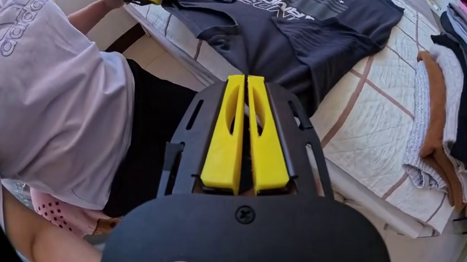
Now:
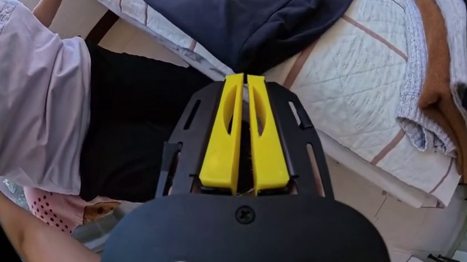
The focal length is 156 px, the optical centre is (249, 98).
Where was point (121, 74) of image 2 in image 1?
[167, 101]
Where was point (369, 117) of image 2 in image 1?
[384, 164]
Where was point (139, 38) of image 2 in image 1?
[164, 58]
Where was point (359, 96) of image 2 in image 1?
[379, 148]
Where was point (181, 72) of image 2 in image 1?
hidden
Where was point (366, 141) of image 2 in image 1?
[380, 182]
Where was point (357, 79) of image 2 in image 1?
[378, 136]
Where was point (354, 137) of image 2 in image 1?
[372, 178]
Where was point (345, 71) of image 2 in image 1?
[371, 130]
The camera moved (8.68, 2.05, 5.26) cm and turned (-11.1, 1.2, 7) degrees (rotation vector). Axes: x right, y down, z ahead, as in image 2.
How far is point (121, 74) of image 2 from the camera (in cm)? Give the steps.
Match in image 1: (167, 101)
Lens distortion: too large to triangulate
Depth by eye ≈ 28.1 cm
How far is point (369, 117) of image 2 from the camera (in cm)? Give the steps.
Match in image 1: (384, 164)
Lens distortion: too large to triangulate
Depth by eye ≈ 16.8 cm
